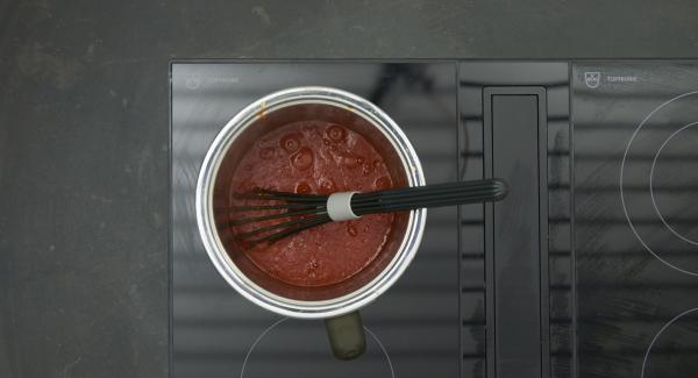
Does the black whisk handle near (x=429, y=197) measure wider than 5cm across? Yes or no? no
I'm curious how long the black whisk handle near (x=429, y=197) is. around 13.8cm
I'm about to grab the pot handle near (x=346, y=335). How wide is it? around 3.3cm
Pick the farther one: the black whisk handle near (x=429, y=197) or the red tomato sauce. the red tomato sauce
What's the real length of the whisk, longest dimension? around 27.6cm
